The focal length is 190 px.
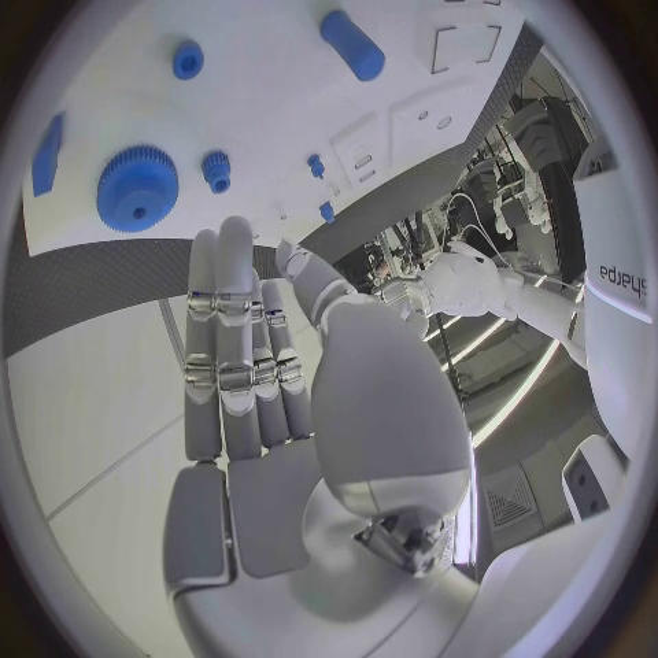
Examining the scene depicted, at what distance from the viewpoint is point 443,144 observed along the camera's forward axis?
0.205m

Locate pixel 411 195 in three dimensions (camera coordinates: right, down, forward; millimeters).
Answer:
(230, -279, 406)

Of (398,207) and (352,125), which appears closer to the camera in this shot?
(352,125)

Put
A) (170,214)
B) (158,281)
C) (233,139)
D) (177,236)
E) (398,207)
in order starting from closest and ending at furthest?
(233,139)
(170,214)
(177,236)
(158,281)
(398,207)

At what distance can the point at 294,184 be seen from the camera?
0.636ft

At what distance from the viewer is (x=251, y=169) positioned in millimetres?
139

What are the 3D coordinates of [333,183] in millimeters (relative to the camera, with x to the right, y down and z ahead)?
(14, -161, 227)

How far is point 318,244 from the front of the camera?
45.8 cm

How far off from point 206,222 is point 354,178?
0.638ft

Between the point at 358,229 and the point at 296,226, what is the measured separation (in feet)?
0.829

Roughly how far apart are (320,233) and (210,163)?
311mm

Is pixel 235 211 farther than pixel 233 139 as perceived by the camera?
Yes

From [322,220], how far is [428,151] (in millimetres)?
211

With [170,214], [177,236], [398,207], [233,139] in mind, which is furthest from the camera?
[398,207]

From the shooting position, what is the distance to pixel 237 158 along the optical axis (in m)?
0.119

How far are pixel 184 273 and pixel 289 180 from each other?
0.196 metres

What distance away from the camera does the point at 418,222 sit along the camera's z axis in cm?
70.2

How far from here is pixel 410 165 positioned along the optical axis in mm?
251

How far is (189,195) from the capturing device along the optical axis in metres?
0.122

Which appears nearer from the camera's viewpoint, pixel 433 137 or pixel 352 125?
pixel 352 125

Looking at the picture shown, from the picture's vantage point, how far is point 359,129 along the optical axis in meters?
0.142

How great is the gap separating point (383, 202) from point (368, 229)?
15.7 centimetres

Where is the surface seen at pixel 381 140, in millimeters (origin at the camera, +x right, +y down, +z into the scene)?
(67, -175, 167)
